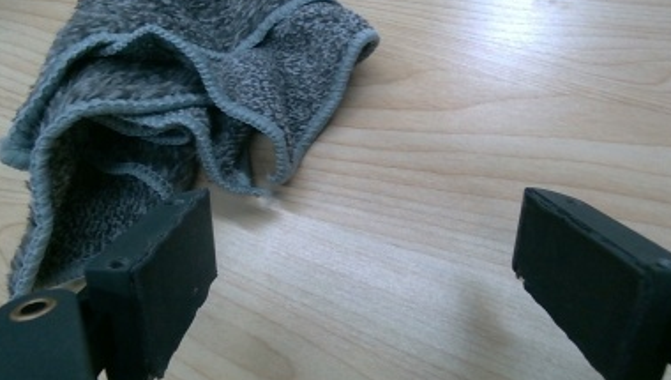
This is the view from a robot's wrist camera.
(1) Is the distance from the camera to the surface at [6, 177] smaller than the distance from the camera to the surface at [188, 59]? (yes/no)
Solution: No
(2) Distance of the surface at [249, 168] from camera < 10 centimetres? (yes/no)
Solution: No
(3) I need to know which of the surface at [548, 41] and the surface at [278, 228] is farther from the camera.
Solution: The surface at [548, 41]
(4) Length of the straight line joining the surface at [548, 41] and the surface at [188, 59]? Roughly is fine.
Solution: 16 centimetres
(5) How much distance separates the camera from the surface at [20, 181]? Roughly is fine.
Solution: 16 centimetres
